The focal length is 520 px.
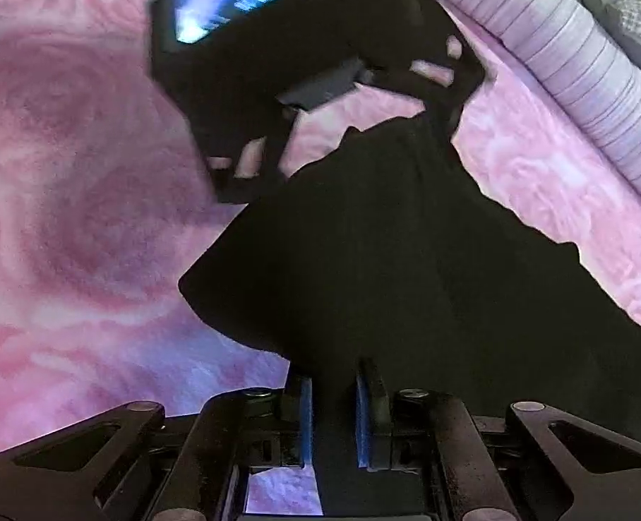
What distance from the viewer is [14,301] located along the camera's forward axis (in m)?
0.188

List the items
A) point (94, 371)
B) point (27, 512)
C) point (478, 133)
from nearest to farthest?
1. point (27, 512)
2. point (94, 371)
3. point (478, 133)

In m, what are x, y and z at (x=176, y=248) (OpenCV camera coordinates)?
(-0.067, -0.005, 0.237)

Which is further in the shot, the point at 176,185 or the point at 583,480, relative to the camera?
the point at 176,185

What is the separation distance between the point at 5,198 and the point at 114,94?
0.281 ft

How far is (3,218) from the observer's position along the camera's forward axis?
0.655 feet

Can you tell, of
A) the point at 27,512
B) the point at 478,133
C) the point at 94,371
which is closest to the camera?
the point at 27,512

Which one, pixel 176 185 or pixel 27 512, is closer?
pixel 27 512

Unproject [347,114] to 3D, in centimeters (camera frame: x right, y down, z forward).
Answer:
(1.8, -9.8, 34.2)

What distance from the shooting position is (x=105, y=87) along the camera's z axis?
0.832ft

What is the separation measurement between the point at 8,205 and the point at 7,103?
61 mm

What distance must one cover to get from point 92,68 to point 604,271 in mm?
431

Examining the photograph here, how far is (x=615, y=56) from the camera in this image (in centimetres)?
49.3

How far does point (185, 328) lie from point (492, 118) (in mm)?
340

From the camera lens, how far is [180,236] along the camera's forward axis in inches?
9.46

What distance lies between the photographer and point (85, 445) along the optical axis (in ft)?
0.251

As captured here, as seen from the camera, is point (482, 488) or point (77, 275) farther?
point (77, 275)

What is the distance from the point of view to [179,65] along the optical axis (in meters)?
0.164

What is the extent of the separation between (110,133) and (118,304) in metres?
0.092

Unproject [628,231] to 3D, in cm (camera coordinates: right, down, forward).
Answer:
(32.4, -2.9, 48.3)

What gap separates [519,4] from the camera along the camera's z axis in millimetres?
498

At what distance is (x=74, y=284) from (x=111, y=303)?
1.8cm

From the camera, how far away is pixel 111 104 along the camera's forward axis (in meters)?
0.251
